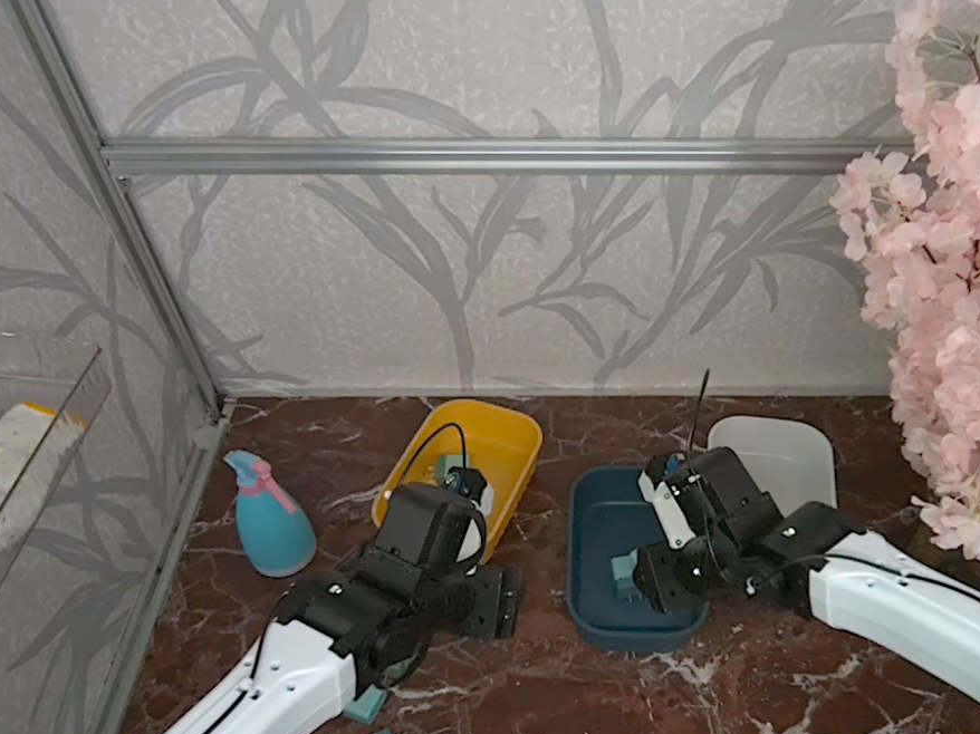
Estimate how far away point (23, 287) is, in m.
0.874
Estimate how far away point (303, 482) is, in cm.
114.1
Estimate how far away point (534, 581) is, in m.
1.029
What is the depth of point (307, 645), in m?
0.535
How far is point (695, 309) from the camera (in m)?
1.164
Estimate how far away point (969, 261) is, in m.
0.698
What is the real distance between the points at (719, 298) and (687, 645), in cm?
49.0
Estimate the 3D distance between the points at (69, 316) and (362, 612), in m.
0.629
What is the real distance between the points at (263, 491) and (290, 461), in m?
0.250
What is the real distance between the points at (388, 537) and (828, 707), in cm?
57.3
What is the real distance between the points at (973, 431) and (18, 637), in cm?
93.1
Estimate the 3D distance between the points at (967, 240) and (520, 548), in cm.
61.8
